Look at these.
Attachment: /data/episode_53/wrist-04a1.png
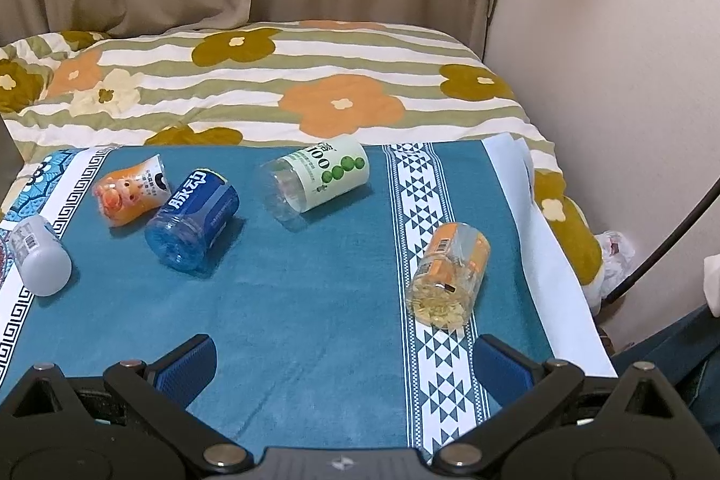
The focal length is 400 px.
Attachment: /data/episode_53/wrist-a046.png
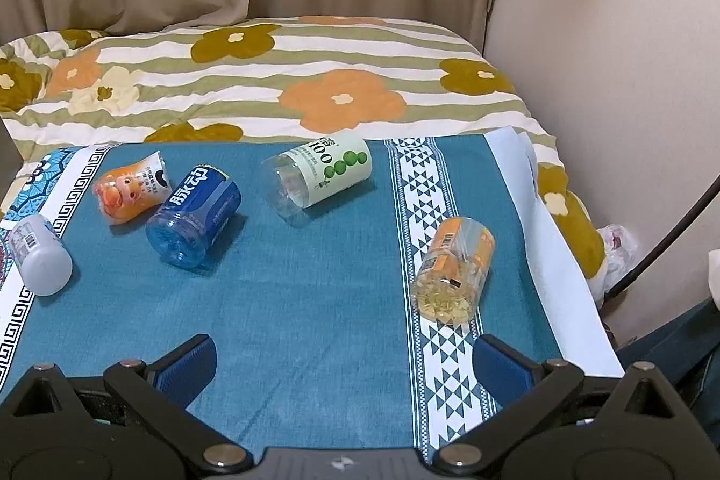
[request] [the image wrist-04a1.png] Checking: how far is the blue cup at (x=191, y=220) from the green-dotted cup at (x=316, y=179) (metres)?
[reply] Taking depth into account, the blue cup at (x=191, y=220) and the green-dotted cup at (x=316, y=179) are 0.129 m apart.
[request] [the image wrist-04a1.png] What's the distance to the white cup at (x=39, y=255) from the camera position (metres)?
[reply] The distance between the lens and the white cup at (x=39, y=255) is 0.311 m.
